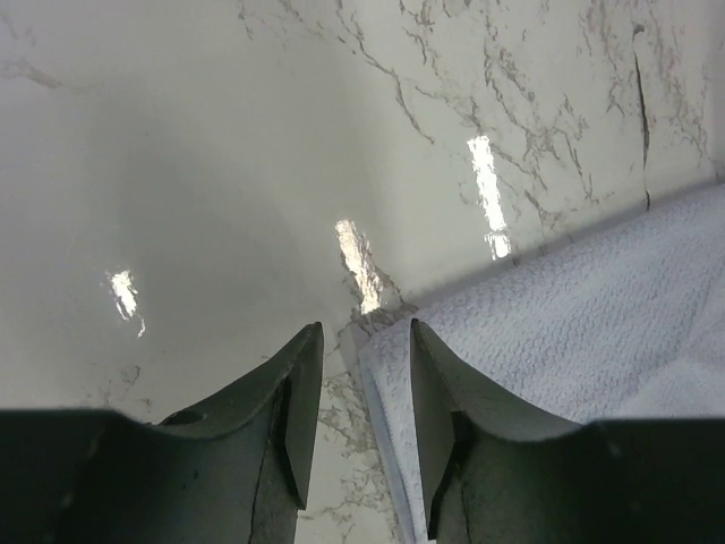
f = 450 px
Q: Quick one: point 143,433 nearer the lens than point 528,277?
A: Yes.
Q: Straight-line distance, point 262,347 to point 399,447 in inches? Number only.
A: 3.1
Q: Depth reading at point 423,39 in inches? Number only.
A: 6.2
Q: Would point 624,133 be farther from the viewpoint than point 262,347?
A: Yes.
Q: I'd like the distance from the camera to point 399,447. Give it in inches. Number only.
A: 7.6
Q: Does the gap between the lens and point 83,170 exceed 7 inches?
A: No.
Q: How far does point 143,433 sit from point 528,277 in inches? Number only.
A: 7.0
